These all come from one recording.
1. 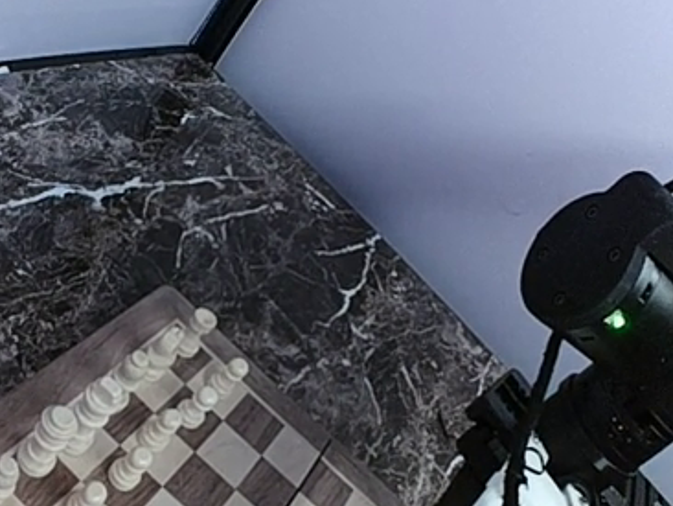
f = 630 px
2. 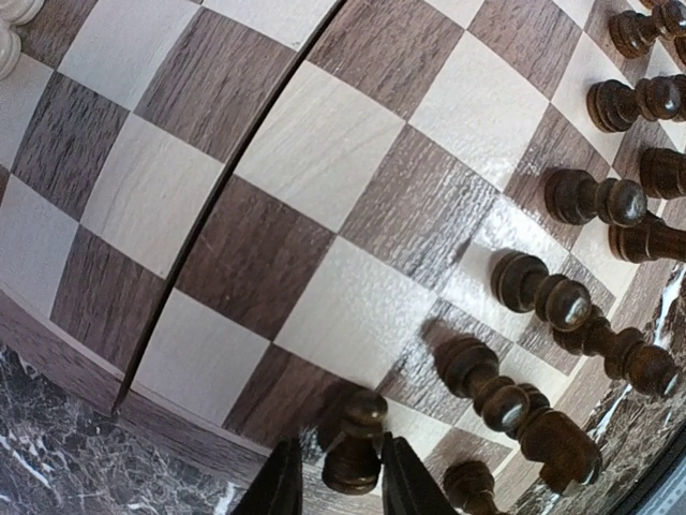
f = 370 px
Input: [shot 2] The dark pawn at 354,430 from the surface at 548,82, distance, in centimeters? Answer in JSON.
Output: {"estimate_cm": 10.5}
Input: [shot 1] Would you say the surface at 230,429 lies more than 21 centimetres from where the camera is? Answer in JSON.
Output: {"estimate": true}
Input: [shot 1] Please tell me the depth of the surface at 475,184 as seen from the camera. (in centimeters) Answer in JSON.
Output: {"estimate_cm": 68.2}
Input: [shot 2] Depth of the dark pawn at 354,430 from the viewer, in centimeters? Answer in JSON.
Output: {"estimate_cm": 8.4}
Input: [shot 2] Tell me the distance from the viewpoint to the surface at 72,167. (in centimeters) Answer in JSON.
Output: {"estimate_cm": 7.4}
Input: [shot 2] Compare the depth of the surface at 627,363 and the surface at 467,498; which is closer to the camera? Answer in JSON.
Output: {"estimate": "surface at 627,363"}
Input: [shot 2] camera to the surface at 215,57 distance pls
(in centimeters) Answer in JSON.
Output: {"estimate_cm": 7.3}
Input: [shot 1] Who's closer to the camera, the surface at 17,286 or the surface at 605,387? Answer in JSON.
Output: {"estimate": "surface at 605,387"}
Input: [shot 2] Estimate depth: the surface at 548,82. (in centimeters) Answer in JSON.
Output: {"estimate_cm": 8.0}
